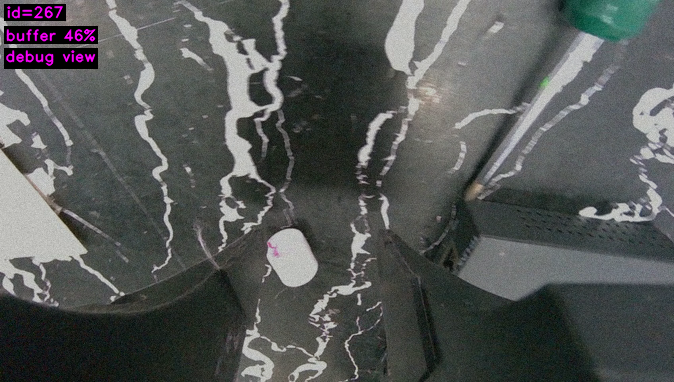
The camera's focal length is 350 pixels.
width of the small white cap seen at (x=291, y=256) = 0.021 meters
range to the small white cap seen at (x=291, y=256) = 0.168 meters
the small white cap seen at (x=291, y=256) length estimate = 0.030 meters
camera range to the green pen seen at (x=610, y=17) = 0.095 meters
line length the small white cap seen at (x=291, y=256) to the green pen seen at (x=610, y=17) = 0.146 meters
